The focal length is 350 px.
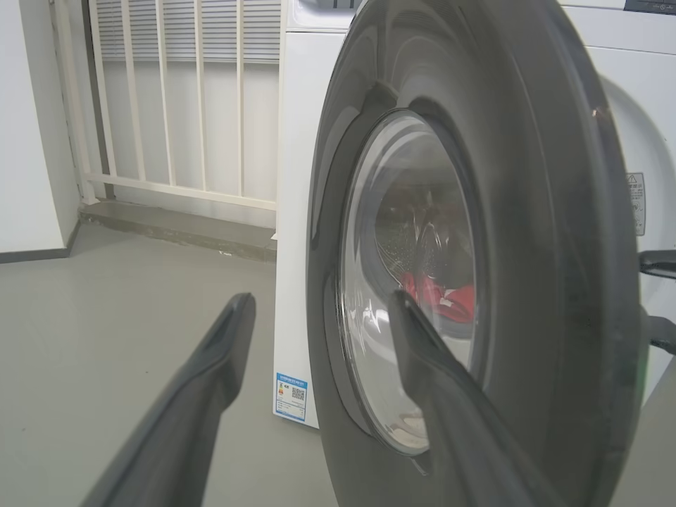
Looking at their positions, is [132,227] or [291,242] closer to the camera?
[291,242]

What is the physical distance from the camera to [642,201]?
1.410 feet

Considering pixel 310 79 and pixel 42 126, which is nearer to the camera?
pixel 310 79

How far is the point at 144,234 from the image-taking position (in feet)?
5.485

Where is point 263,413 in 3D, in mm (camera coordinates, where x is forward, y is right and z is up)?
(750, -168, -365)

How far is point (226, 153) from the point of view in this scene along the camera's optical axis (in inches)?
59.04

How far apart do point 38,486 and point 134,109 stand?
1.490m

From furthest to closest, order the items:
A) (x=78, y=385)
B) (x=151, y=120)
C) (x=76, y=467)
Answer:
(x=151, y=120) → (x=78, y=385) → (x=76, y=467)

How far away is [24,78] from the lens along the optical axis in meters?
1.189

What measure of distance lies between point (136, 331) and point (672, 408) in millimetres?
1534

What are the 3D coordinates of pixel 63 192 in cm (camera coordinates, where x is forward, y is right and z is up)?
(146.9, -123.8, 27.7)

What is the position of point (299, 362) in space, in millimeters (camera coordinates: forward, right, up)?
(651, -74, -212)

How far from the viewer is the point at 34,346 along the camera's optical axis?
0.866m

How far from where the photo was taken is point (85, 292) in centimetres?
117.6

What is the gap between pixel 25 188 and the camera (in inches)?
51.39

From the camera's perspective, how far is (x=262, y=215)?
1.633 metres

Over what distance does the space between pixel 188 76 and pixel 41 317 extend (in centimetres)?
107.2

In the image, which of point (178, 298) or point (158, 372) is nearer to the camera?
point (158, 372)

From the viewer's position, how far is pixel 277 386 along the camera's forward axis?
68.9 centimetres

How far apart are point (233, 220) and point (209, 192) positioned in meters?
0.209

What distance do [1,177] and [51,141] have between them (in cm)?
24.2

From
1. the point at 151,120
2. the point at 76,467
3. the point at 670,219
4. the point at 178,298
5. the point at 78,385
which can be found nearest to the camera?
the point at 670,219

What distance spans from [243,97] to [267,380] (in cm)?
112.0
